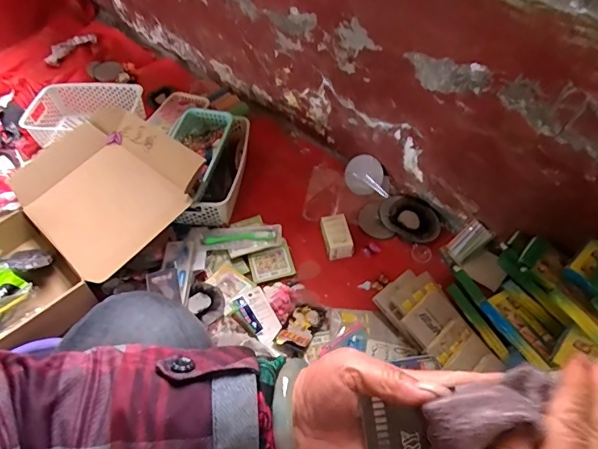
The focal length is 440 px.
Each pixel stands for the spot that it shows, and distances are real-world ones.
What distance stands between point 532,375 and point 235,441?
18.8 centimetres

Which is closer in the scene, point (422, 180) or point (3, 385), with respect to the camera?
point (3, 385)

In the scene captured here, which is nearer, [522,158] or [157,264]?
[522,158]

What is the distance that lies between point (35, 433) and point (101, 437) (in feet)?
0.132

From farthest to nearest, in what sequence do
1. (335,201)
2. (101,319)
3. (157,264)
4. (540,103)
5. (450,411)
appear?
(335,201) → (157,264) → (540,103) → (101,319) → (450,411)

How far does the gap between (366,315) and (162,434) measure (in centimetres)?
59.9

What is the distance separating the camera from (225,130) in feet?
3.319

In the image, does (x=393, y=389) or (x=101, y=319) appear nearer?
(x=393, y=389)

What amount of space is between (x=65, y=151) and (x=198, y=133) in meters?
0.334

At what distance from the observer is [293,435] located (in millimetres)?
289

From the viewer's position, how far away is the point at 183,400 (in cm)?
28.3

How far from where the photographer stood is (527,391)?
0.881 feet

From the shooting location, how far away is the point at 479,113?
753 mm

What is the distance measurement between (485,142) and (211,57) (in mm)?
794

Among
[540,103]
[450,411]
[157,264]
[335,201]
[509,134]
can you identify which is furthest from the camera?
[335,201]

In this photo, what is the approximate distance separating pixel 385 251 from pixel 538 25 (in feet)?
1.597

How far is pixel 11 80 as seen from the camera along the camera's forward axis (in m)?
1.298

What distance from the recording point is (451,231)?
3.209 ft

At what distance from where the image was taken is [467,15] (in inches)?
25.68

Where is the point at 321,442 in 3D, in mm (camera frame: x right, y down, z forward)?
(14, 142, 285)

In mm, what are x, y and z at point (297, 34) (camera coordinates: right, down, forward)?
(-3, -400, 921)

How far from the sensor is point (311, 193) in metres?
1.032

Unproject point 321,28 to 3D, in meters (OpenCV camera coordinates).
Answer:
(0.043, -0.386, 0.861)
